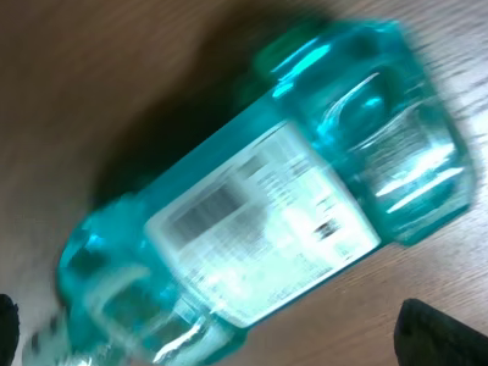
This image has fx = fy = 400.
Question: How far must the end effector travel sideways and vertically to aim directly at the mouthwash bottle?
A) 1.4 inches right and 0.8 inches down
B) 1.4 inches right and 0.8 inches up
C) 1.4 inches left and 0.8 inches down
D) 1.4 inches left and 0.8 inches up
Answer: B

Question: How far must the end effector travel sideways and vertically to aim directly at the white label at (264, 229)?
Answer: 0.7 inches right and 0.2 inches up

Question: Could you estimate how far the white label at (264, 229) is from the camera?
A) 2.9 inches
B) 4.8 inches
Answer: B

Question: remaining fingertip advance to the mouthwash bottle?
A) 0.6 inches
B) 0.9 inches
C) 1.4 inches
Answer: C

